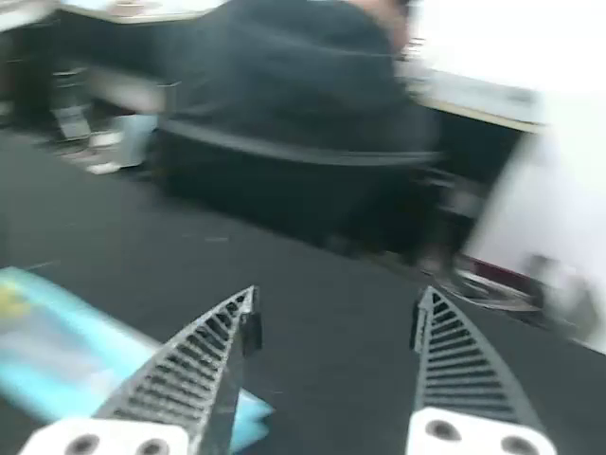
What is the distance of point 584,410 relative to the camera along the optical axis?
37.9 centimetres

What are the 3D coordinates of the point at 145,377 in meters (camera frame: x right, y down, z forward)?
(-0.032, 0.032, 0.089)

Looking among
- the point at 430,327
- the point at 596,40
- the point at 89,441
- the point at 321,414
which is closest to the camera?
the point at 89,441

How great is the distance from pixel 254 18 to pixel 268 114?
12.3 cm

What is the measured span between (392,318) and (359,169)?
0.826 feet

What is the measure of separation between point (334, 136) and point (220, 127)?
0.525 feet

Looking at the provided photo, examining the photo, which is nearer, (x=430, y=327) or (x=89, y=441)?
(x=89, y=441)

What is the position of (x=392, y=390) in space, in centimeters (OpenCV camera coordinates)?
(8.1, 14.3, 37.0)

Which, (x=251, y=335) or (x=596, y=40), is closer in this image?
(x=251, y=335)

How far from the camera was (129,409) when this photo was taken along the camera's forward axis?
81mm

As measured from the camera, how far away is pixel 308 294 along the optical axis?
0.446 metres

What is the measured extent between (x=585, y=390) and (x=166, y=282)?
1.357 ft

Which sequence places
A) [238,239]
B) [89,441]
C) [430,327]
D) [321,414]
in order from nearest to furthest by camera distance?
[89,441]
[430,327]
[321,414]
[238,239]

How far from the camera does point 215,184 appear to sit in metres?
0.626

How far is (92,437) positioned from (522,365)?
433mm

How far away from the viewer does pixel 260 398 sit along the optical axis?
0.343 metres

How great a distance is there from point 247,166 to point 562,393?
1.461 ft

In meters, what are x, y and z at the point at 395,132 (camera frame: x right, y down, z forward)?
(0.140, -0.132, 0.620)

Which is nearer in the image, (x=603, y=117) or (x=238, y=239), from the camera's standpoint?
(x=238, y=239)

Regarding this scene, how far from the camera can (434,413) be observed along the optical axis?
76 millimetres

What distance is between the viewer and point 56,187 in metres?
0.528

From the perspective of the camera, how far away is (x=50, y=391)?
1.016ft

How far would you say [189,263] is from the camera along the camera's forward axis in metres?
0.457
